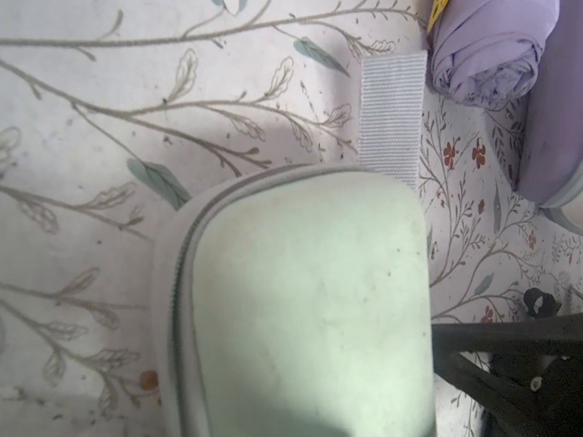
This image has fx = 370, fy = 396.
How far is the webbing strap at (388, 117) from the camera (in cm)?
14.3
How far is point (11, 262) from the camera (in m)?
0.081
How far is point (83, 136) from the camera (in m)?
0.088
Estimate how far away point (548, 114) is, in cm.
21.1
